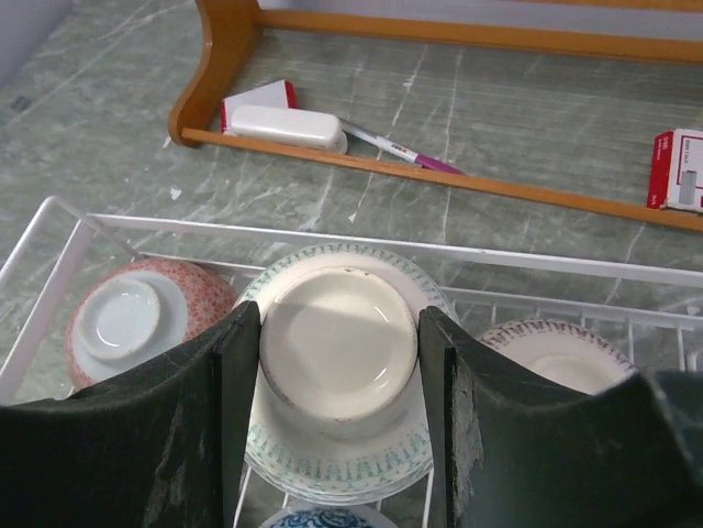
Looking at the spot at (x=620, y=205) and the spot at (x=112, y=481), what sits nearer the lens is the spot at (x=112, y=481).
The vector from the spot at (x=401, y=83) to the spot at (x=499, y=194) has a length of 16.8 centimeters.
Comparing the spot at (x=499, y=194) and the spot at (x=131, y=187), the smaller distance from the camera belongs to the spot at (x=499, y=194).
Between the spot at (x=422, y=505) and the spot at (x=401, y=83), the one closer to the camera is the spot at (x=422, y=505).
